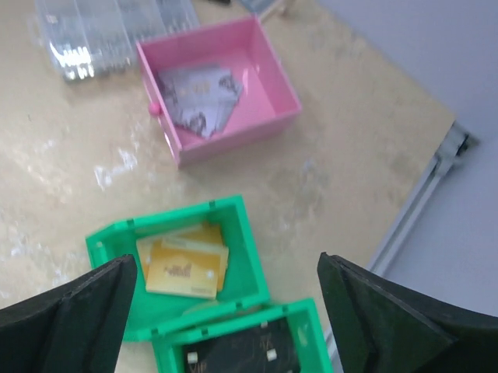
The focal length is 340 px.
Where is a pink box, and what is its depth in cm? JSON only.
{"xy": [229, 44], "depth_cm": 48.3}
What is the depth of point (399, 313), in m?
0.08
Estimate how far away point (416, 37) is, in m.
0.52
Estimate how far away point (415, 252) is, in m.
0.51
